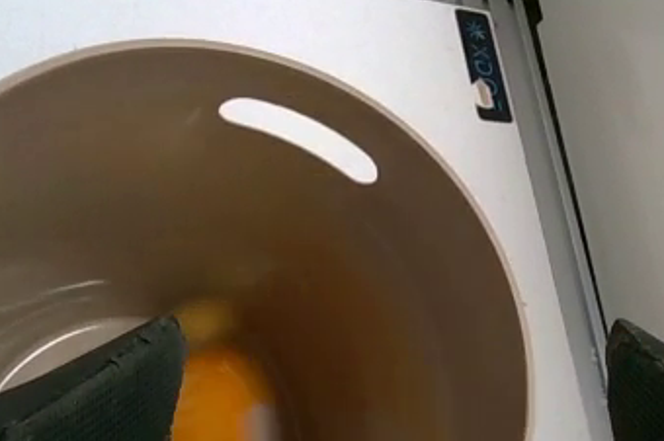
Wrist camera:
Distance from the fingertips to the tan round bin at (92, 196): 7.1 inches.
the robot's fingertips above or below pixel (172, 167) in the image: Below.
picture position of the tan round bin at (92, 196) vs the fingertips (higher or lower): Higher.
